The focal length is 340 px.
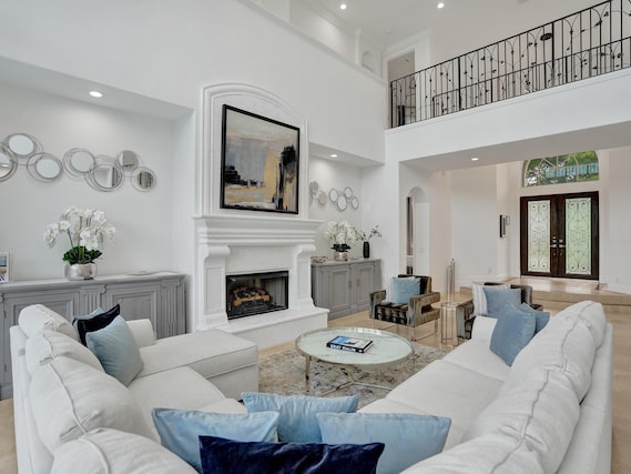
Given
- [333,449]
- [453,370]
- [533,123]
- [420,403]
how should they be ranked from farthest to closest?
[533,123]
[453,370]
[420,403]
[333,449]

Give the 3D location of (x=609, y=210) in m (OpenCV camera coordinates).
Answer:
(6.10, -0.55, 7.32)

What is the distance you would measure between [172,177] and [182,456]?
3.99 m

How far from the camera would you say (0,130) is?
320 centimetres

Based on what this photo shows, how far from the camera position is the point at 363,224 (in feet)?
23.3

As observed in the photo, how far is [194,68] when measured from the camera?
397 cm

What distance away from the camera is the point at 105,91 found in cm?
342

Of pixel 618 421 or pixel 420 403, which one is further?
pixel 618 421

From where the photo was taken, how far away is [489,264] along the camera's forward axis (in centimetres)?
893

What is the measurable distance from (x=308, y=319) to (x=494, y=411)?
388cm

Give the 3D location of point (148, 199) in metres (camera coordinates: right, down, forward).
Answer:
(-2.12, -0.48, 4.19)

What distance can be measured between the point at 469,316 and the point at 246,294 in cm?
277

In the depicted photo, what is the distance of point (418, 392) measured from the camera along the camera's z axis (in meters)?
2.03

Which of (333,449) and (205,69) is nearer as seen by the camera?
(333,449)

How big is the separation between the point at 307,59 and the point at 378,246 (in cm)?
364

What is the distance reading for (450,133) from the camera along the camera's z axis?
5.92 m

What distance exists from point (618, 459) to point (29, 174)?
17.6 ft

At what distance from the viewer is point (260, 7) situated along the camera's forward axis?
4.56 meters

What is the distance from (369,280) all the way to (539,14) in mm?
6354

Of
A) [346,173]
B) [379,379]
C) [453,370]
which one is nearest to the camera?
[453,370]

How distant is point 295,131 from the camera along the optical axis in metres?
5.02

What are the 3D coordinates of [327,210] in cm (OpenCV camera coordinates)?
(22, -50, 643)

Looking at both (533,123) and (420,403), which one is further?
(533,123)
